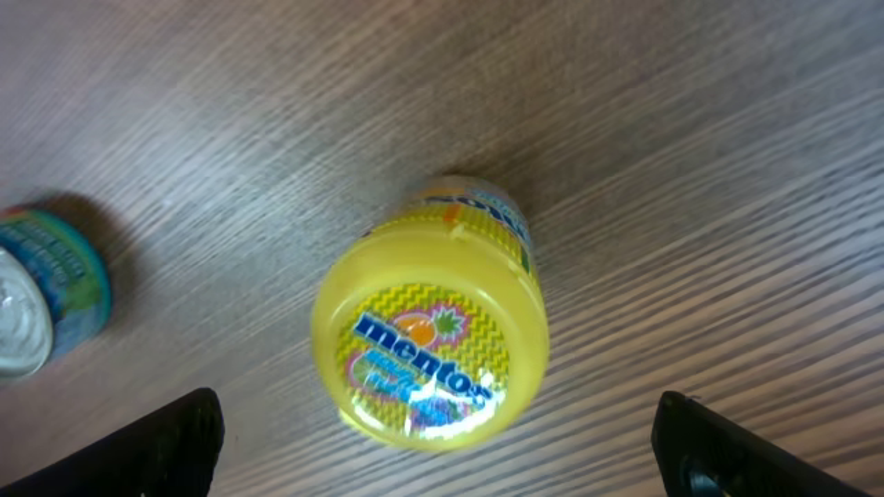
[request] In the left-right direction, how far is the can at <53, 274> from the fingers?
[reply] Left by 16.6 cm.
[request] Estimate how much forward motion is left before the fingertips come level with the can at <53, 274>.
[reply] Roughly 9.5 cm.
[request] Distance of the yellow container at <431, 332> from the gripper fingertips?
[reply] Roughly 1.7 cm.
